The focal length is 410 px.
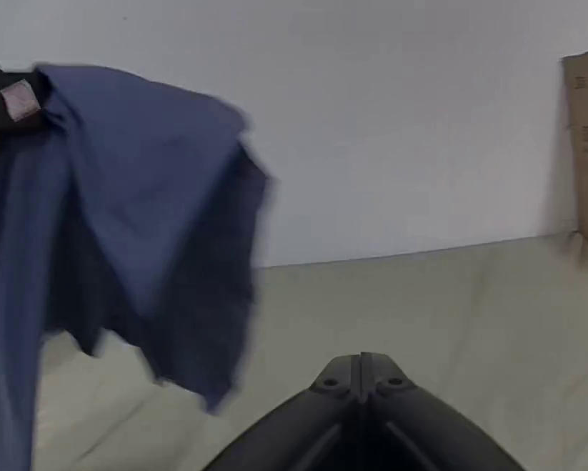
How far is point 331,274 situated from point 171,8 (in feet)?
3.27

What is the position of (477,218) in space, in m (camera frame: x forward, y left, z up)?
(1.075, -0.522, 0.042)

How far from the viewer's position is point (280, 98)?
115.2 cm

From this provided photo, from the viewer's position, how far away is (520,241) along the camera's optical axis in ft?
3.32

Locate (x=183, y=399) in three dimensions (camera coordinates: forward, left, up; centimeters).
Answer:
(67.6, 20.0, -28.9)

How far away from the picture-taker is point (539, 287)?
0.74 metres

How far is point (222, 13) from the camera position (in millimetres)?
1127

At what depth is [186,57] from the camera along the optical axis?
3.961 ft

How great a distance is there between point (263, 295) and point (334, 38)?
2.416ft

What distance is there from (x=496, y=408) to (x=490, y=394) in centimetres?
3.1

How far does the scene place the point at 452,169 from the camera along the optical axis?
1057 mm

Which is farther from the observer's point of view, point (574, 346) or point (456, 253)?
point (456, 253)

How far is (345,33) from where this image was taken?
3.391 ft

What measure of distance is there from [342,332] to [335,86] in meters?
0.68

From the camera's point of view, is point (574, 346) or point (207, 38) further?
point (207, 38)

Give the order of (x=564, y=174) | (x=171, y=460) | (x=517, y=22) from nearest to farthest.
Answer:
(x=171, y=460) → (x=517, y=22) → (x=564, y=174)

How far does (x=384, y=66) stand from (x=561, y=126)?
529 mm

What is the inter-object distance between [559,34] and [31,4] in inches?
79.96

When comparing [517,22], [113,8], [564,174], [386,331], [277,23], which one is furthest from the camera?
[113,8]

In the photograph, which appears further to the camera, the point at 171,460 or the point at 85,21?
the point at 85,21

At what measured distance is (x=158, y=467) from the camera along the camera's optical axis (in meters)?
0.52

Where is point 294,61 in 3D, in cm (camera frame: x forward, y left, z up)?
(110.5, 0.8, 50.1)

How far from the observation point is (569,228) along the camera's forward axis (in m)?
0.99
